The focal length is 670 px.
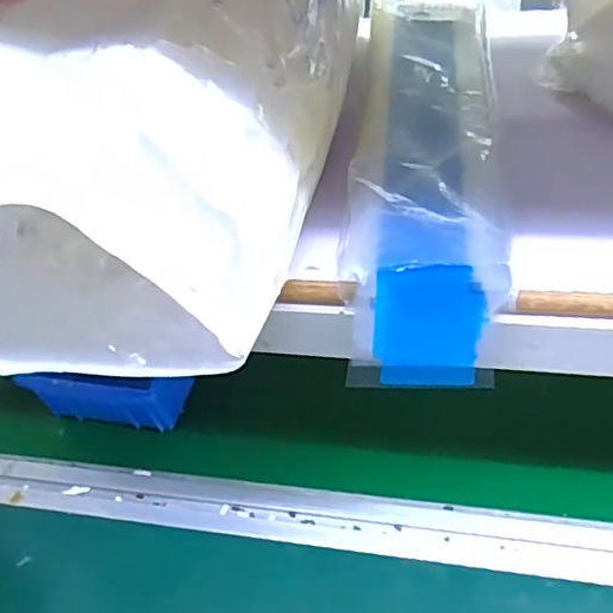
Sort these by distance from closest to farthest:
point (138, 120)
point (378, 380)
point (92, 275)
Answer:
point (138, 120) → point (378, 380) → point (92, 275)

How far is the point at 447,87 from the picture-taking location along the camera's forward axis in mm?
410

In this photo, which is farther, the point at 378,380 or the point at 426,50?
the point at 426,50

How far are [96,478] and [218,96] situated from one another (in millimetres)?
395

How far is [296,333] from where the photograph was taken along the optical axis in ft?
1.271

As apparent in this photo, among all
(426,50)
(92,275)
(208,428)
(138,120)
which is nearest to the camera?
(138,120)

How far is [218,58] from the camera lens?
0.933 ft

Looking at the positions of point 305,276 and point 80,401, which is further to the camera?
point 80,401

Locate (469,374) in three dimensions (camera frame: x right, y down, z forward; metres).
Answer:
(0.073, 0.030, 0.296)

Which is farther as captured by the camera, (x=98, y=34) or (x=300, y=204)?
(x=300, y=204)

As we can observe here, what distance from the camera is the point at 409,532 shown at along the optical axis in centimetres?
49.2

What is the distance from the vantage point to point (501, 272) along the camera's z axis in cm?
31.6

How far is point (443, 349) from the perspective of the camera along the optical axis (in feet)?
0.990

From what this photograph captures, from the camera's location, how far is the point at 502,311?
0.315m

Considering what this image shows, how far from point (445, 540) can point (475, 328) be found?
0.797ft

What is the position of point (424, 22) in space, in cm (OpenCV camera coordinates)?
(8.3, -19.7, 46.8)

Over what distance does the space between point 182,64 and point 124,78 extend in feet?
0.076

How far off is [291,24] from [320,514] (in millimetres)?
349

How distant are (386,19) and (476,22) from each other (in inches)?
2.55

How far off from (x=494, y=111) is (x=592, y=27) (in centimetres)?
8.8

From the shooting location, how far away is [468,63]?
0.431m

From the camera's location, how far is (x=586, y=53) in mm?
405

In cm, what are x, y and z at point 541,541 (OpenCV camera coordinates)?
(16.8, 16.8, 46.7)
